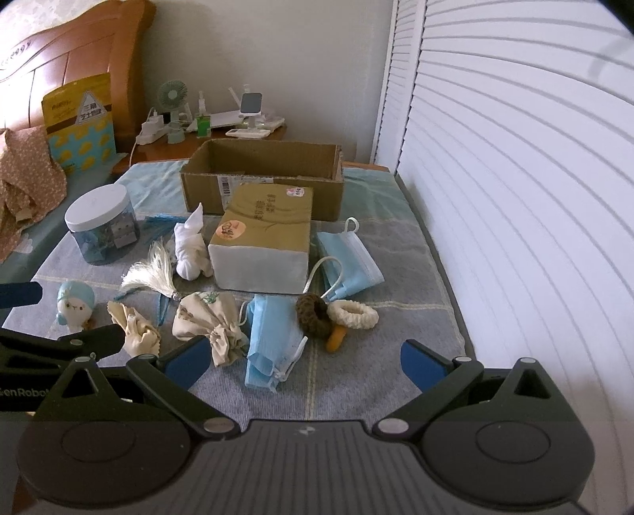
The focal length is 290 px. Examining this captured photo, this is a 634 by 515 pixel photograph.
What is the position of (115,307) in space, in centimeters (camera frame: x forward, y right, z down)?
(24.3, -18.8, 3.3)

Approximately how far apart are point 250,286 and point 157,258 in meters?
0.115

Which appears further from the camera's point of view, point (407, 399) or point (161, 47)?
point (161, 47)

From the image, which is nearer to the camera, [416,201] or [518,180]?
[518,180]

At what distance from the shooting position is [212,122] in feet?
2.859

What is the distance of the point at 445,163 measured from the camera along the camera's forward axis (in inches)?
14.31

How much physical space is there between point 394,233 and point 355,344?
0.605ft

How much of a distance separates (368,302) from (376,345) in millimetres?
52

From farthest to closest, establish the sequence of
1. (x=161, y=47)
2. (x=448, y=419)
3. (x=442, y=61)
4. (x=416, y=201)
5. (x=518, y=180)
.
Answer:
1. (x=161, y=47)
2. (x=416, y=201)
3. (x=442, y=61)
4. (x=518, y=180)
5. (x=448, y=419)

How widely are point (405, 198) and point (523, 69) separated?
13.37 inches

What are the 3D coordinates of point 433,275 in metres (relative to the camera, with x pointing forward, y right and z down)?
(0.339, 0.152, 0.002)

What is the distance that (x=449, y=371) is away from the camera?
0.295 ft

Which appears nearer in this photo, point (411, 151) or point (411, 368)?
point (411, 368)

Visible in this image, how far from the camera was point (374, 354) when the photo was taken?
0.841 ft

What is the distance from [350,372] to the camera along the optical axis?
0.242 metres

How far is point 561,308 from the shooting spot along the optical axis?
6.08 inches

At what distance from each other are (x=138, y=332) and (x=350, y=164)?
19.60 inches

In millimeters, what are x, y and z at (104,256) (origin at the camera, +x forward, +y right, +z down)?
(328, -274, -24)

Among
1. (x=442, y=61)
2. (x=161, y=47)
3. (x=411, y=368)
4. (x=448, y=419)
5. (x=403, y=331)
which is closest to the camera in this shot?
(x=448, y=419)

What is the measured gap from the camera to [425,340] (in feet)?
0.881

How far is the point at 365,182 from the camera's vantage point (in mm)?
506

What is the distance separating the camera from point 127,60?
644 mm

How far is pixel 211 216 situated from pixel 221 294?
192mm
